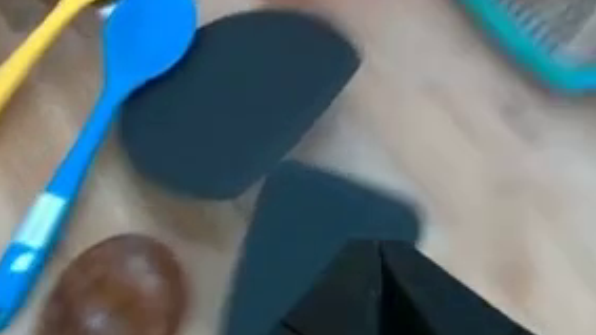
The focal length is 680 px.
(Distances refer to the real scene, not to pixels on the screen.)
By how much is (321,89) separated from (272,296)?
10.4 cm

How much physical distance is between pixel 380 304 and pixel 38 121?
12.61 inches

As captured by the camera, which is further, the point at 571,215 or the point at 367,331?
the point at 571,215

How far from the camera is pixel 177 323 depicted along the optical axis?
31.1 centimetres

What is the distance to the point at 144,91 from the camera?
362 millimetres

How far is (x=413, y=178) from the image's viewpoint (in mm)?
370

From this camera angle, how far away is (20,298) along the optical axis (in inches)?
12.55

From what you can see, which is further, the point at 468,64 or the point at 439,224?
the point at 468,64

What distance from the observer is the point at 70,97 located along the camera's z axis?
1.214 feet

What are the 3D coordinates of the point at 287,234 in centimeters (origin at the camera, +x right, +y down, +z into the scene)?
(-0.5, 3.1, 31.3)

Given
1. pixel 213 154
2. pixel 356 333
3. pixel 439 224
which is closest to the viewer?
pixel 356 333

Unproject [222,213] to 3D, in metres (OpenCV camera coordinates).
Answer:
(-0.039, 0.024, 0.352)

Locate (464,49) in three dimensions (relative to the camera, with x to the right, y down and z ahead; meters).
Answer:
(0.100, -0.071, 0.407)

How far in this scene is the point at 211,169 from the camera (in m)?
0.325

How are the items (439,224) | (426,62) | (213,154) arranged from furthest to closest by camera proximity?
1. (426,62)
2. (439,224)
3. (213,154)

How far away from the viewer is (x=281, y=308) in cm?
31.0

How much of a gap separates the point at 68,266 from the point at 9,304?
0.031 meters

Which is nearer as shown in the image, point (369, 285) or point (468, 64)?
point (369, 285)

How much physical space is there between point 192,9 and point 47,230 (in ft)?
0.460

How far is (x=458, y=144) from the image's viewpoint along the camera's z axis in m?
0.380

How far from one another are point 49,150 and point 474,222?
226 millimetres

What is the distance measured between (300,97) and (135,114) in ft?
0.281

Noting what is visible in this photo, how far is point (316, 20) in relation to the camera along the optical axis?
370 millimetres
